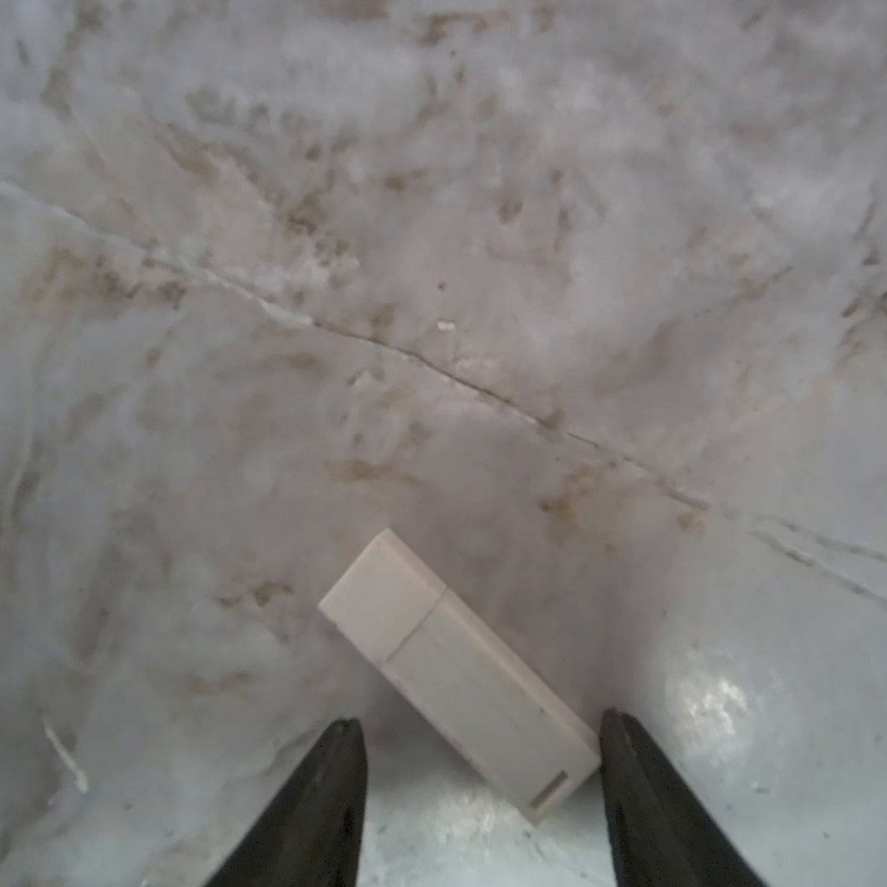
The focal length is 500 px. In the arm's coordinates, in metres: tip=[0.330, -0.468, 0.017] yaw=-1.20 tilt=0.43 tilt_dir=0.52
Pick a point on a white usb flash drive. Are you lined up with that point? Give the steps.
White usb flash drive: at (452, 668)
Where the gripper would land: (486, 736)
Offset right in the picture: about -0.006 m
Offset up in the picture: about 0.015 m
Picture right, in the arm's axes = (cos(yaw), sin(yaw)) = (cos(-1.20), sin(-1.20)) = (0.362, -0.932)
Picture up, in the arm's axes = (-sin(yaw), cos(yaw)) = (0.932, 0.362)
Move = offset right * picture right + offset up * picture up = -0.006 * (0.362, -0.932) + 0.015 * (0.932, 0.362) = (0.012, 0.011) m
New position = tip + move = (0.330, -0.468) + (0.012, 0.011) = (0.342, -0.457) m
Length of the move = sqrt(0.012^2 + 0.011^2) = 0.016 m
Lined up (within 0.02 m)? 0.016 < 0.02, so yes
